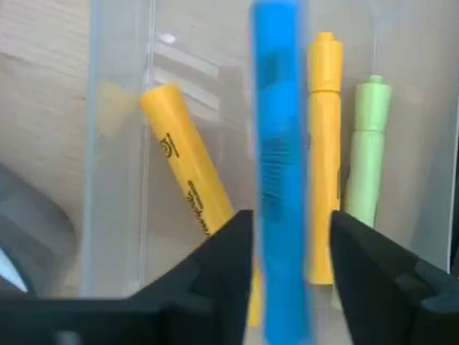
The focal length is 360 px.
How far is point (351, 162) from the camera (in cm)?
18.4
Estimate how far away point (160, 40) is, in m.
0.169
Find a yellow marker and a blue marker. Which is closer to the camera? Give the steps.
Yellow marker: pixel (326, 47), depth ≈ 16.7 cm
Blue marker: pixel (290, 135), depth ≈ 11.3 cm
Depths: 11.3 < 16.7
Closer to the camera: blue marker
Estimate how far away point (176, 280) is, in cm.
6.4
